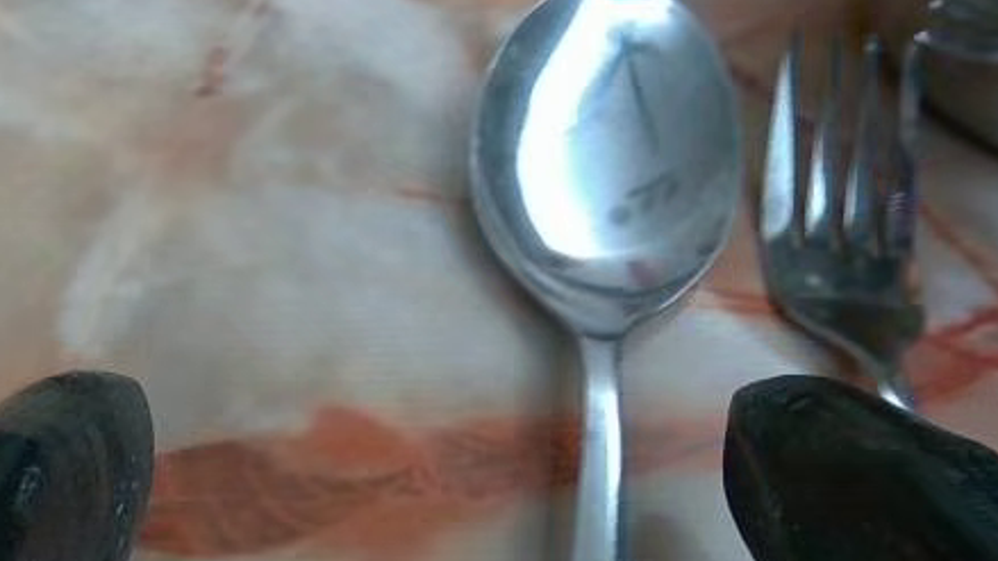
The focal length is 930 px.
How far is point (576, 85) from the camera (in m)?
0.14
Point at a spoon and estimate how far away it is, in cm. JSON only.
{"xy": [608, 137], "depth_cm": 13.8}
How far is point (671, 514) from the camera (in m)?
0.12
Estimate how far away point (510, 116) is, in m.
0.14
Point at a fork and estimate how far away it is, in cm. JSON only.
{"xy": [840, 210], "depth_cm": 14.5}
